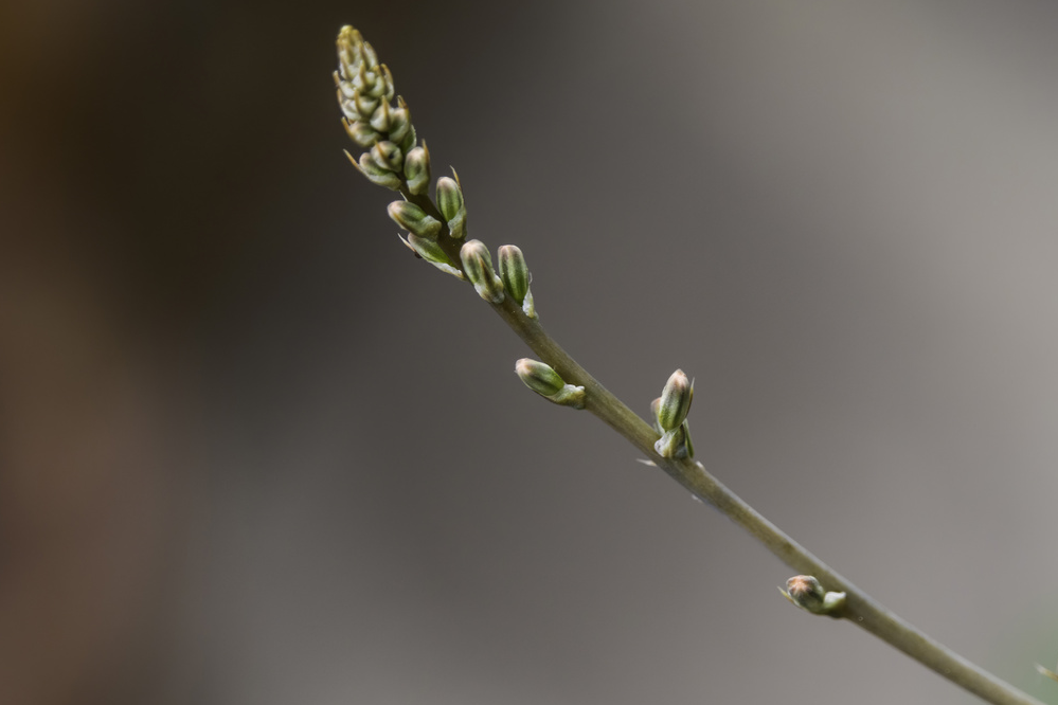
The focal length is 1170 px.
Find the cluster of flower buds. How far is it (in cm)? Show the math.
Position in the image: (415, 179)
Opposite edges: (339, 31), (562, 401)
Span in pixels = sqrt((562 - 339)**2 + (401 - 31)**2) = 432 px
Real span ~ 3.4 cm
Distance from the camera = focal length * real span / span in pixels = 1170 * 3.4 / 432 = 9.2 cm
